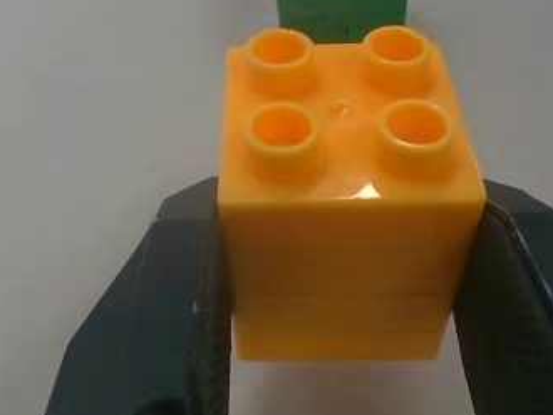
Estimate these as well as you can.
Input: Give the pixel coordinates of the orange-yellow cube.
Output: column 346, row 188
Input: Check whether the distance from the camera to the spot at pixel column 232, row 206 is below 2 inches. (yes/no)
Output: no
